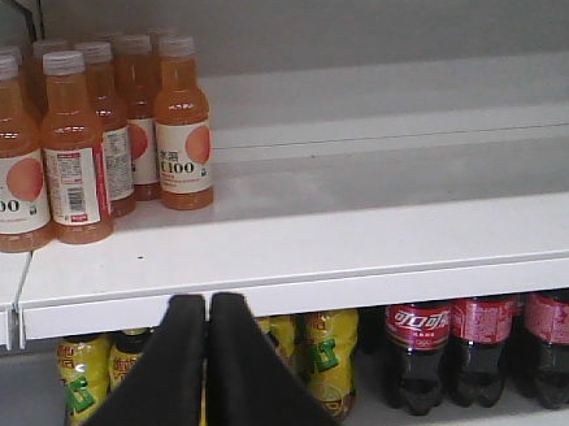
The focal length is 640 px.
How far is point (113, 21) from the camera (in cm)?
84.3
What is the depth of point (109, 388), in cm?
77.3
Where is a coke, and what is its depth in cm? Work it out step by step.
Pixel: (415, 326)
Edge pixels: (389, 356), (441, 358)
Size in pixels = sqrt((441 - 389)^2 + (358 - 356)^2) = 52 px
Real size ≈ 6.3 cm
Distance = focal length * real size / size in pixels = 640 * 6.3 / 52 = 77.5 cm
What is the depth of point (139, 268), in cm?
63.1
